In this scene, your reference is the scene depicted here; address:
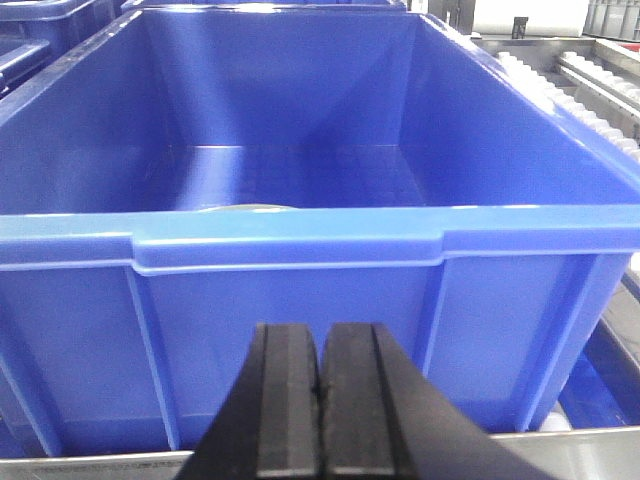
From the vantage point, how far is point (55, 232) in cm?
19.1

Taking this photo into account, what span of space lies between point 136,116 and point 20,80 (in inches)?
4.60

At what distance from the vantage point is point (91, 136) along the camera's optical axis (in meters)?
0.41

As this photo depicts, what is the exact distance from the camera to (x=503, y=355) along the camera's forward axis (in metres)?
0.26

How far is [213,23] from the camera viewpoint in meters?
0.57

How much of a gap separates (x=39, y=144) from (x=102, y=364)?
6.17 inches

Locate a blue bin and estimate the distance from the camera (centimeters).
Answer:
[301,251], 18.9 centimeters

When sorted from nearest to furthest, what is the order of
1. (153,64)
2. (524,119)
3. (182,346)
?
(182,346) < (524,119) < (153,64)

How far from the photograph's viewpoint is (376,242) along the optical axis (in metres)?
0.19

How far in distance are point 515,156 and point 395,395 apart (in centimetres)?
28.0

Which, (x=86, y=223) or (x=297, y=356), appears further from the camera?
(x=86, y=223)

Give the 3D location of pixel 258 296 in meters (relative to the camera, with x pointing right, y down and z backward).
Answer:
(-0.026, 0.031, -0.212)

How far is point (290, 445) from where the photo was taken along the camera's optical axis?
0.07 metres

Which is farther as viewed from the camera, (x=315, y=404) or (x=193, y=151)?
(x=193, y=151)

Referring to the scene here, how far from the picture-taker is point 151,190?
0.53 m

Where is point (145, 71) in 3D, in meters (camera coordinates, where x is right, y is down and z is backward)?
(-0.192, -0.168, -0.550)

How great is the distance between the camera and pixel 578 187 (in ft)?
0.83

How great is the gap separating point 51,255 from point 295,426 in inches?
6.06
